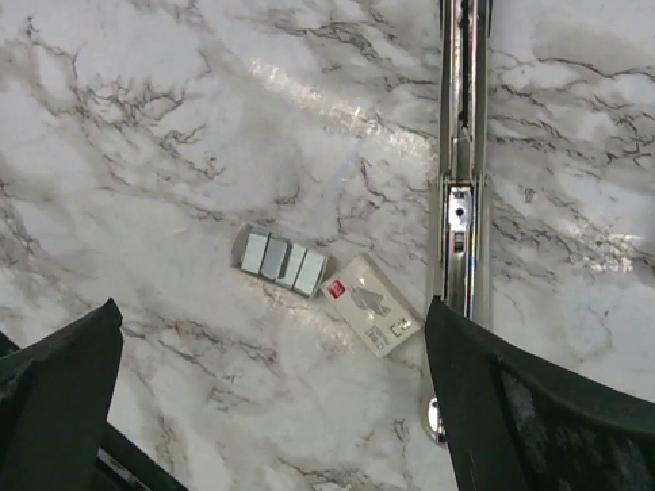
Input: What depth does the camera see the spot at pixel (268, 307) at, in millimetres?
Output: It's 333 mm away.
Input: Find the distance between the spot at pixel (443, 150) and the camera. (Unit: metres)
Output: Roughly 0.279 m from the viewpoint.
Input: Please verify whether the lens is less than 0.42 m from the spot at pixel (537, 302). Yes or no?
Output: yes
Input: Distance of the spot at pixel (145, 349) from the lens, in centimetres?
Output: The camera is 35.8 cm from the spot at pixel (145, 349).
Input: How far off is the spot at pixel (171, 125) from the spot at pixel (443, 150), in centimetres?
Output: approx 18.0 cm
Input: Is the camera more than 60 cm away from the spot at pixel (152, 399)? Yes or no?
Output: no
